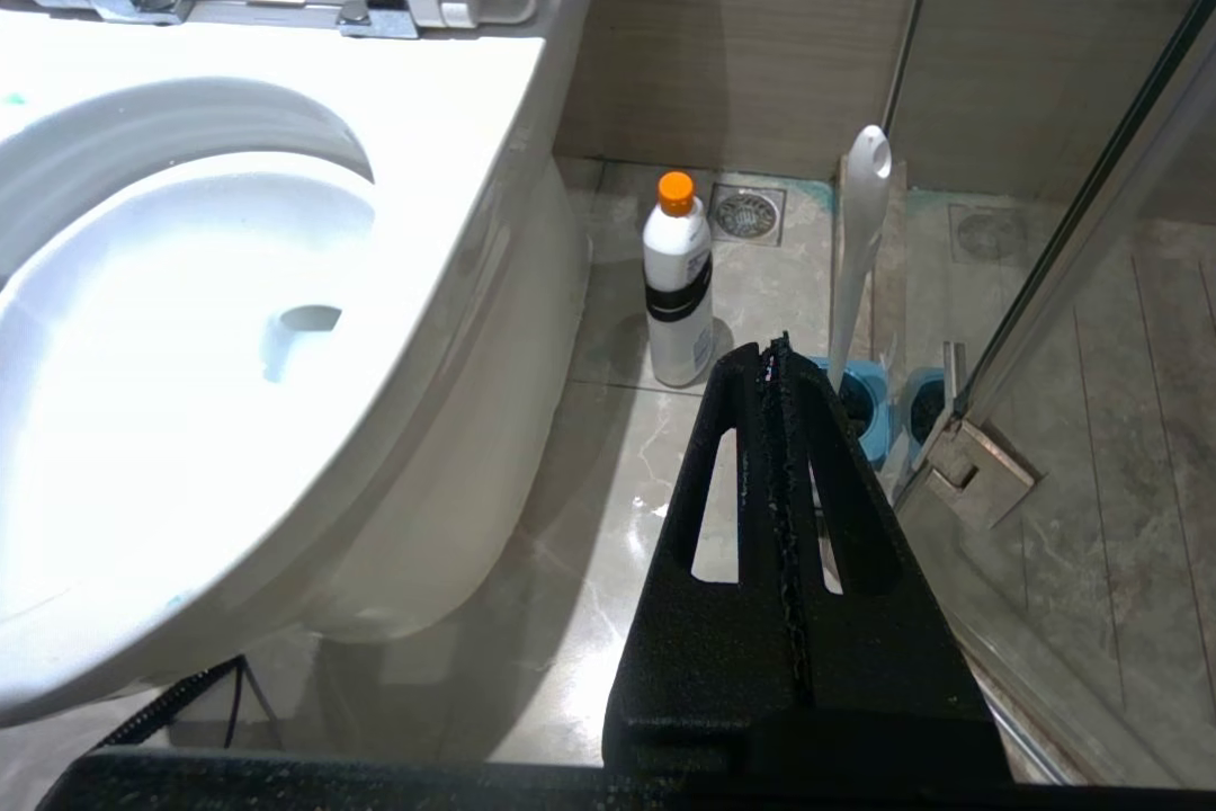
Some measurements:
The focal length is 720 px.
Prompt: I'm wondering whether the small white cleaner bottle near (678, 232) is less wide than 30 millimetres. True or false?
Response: false

